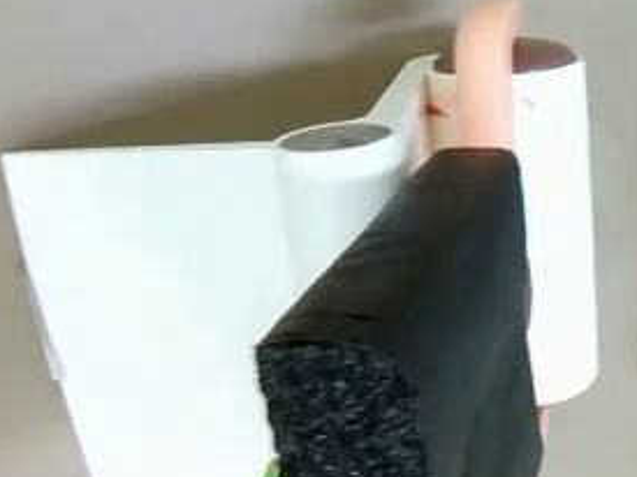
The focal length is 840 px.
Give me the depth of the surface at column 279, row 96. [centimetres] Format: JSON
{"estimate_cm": 24.2}
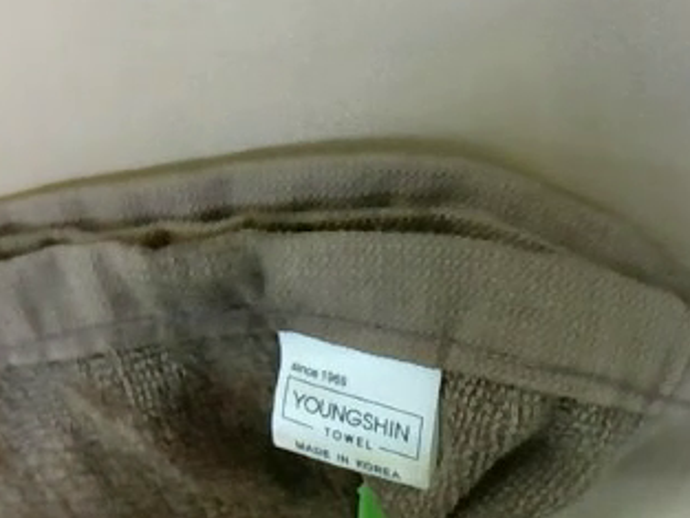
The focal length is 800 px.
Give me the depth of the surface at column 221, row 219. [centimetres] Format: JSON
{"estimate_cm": 12.9}
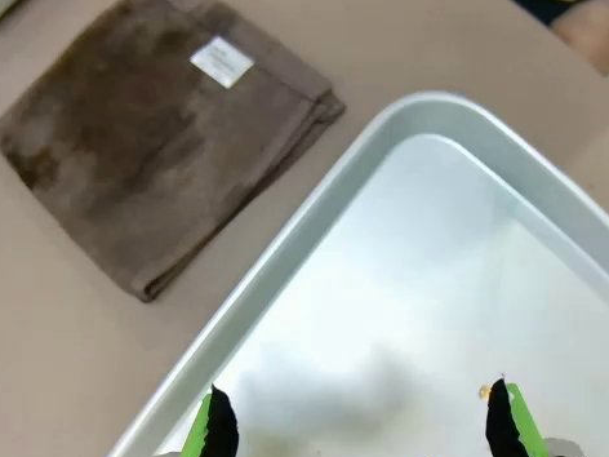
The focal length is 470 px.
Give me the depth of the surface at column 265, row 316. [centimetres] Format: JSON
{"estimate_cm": 24.2}
